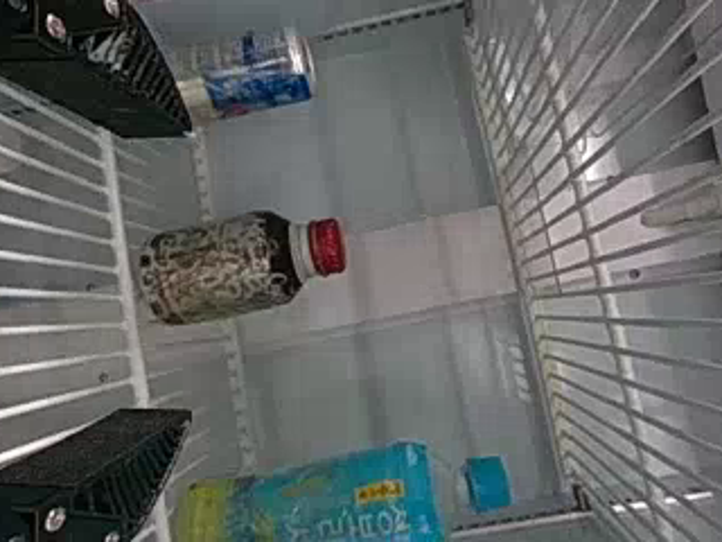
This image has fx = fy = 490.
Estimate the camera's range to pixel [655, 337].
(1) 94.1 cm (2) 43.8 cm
2

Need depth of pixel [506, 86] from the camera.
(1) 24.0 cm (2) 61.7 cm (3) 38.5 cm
3

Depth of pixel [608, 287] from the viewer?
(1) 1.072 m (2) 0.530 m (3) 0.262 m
3

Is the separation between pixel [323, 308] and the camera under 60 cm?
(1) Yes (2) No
1

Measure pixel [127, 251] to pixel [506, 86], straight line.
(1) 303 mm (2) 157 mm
1

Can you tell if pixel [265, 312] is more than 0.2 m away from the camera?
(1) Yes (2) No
1

